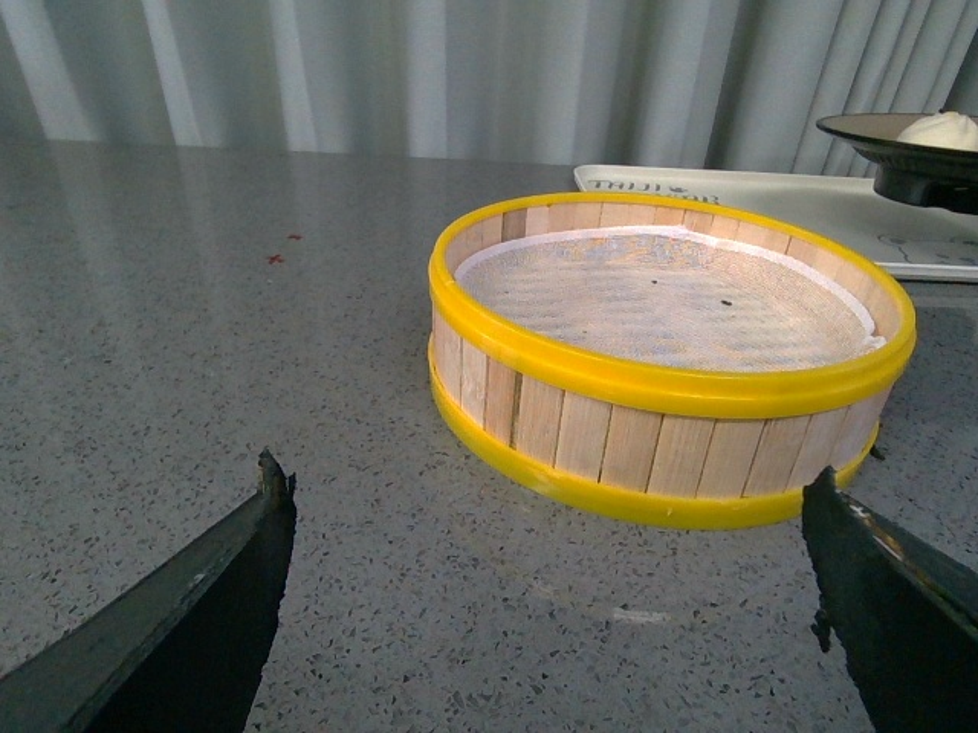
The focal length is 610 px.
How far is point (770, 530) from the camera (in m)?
0.234
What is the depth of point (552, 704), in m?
0.170
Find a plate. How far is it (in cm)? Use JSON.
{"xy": [911, 182], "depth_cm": 39.0}
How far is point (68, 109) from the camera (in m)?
0.709
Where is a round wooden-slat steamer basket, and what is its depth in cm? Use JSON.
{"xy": [647, 442], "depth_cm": 21.3}
